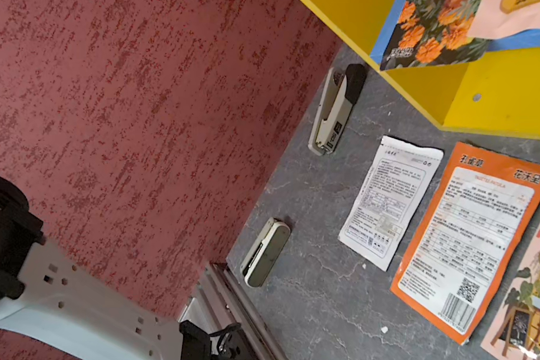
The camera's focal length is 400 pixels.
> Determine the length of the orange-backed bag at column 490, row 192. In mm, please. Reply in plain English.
169 mm or so.
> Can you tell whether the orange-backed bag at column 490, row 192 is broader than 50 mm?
yes
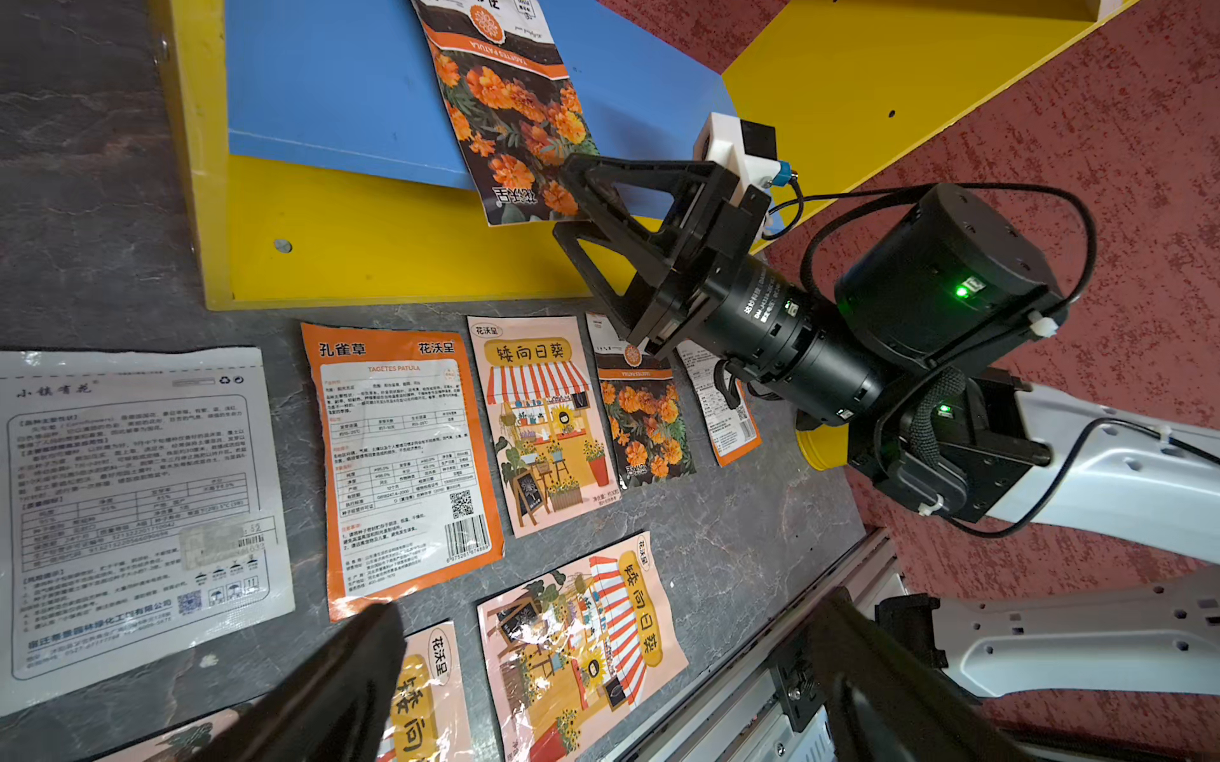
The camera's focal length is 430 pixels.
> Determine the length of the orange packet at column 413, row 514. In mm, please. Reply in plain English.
169 mm or so.
